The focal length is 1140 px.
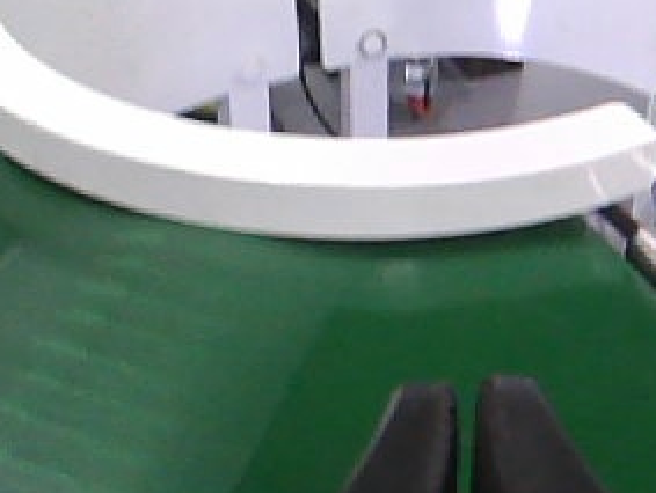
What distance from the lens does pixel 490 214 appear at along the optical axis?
21.84 inches

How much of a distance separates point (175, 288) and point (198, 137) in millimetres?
82

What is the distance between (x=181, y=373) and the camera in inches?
19.68

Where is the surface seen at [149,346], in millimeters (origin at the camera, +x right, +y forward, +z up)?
(-76, 515, -43)

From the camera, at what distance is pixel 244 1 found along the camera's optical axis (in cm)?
102.0

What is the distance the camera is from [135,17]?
940 millimetres

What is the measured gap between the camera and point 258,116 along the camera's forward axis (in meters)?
1.11

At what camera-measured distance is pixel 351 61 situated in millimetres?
1115

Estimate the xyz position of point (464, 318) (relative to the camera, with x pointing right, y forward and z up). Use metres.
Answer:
(0.062, 0.519, -0.033)

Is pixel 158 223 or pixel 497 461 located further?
pixel 158 223

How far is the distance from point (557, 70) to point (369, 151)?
588 mm

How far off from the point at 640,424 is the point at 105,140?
0.29m

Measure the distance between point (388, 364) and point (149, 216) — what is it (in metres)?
0.16

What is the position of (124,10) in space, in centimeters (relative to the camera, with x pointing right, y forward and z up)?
(-16.0, 92.8, 18.8)

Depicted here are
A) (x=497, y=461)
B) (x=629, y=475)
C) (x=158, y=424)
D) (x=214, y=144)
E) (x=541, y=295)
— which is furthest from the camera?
(x=214, y=144)

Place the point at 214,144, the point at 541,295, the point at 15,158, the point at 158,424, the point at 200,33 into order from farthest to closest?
the point at 200,33
the point at 15,158
the point at 214,144
the point at 541,295
the point at 158,424

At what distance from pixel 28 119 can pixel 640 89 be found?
2.038 feet

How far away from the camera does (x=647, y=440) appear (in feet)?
1.49

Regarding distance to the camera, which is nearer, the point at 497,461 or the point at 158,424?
the point at 497,461

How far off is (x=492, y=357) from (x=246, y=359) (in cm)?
10.6

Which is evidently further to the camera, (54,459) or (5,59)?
(5,59)

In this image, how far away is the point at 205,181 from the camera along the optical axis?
558 mm

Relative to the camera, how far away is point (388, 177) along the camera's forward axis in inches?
21.51
